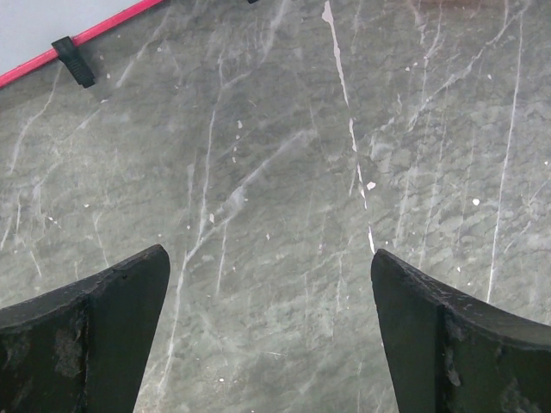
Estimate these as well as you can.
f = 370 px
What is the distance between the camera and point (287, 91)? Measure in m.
0.329 metres
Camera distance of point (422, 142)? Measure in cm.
35.1 centimetres
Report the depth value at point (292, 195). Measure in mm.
322 millimetres
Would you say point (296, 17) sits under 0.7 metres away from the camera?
yes
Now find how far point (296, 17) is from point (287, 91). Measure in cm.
7.1 centimetres
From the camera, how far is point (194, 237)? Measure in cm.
30.3 centimetres
